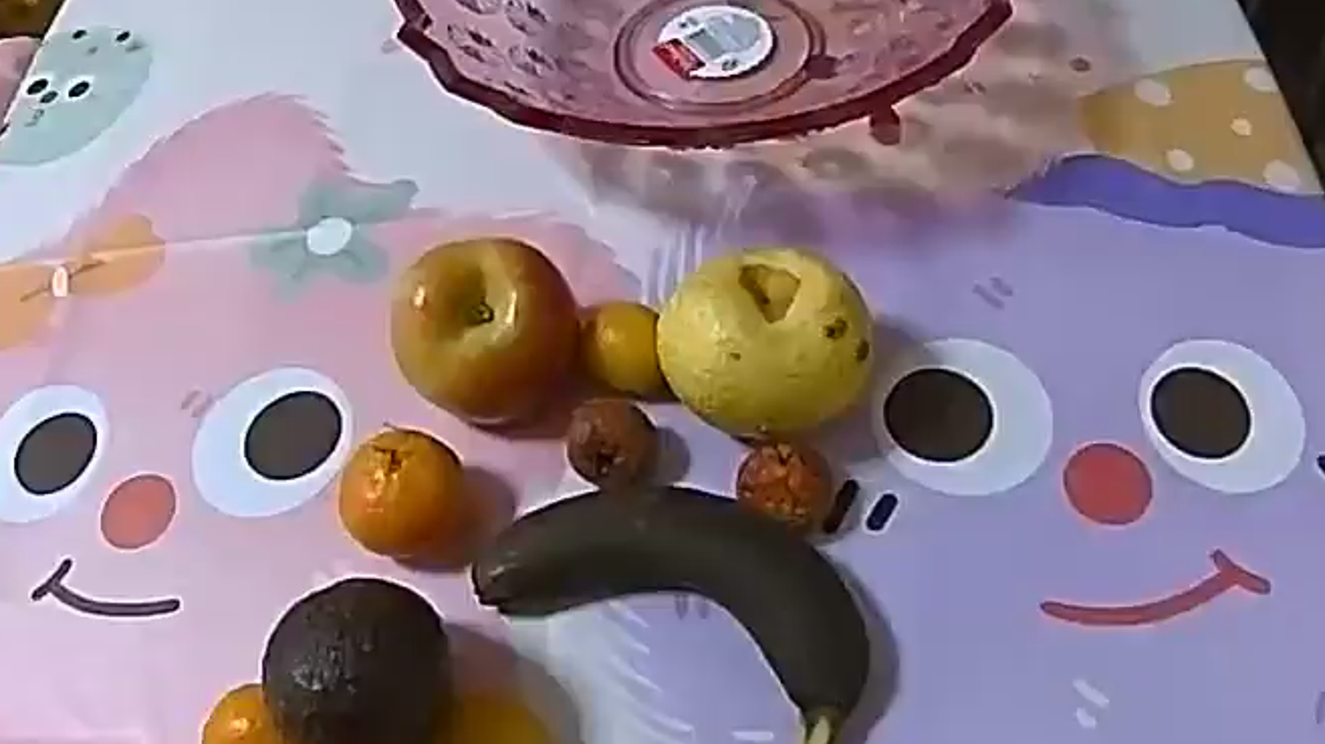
Q1. Camera distance of the dark avocado at (353, 674) in meters?
A1. 0.348 meters

Q2. need width of the red apple
Use meters.
A2. 0.065 meters

Q3. What is the Euclidean distance between the dark avocado at (353, 674) and the red apple at (487, 327) in meters?
A3. 0.135 meters

Q4. What's the camera's distance to the red apple in meters?
A4. 0.421 meters

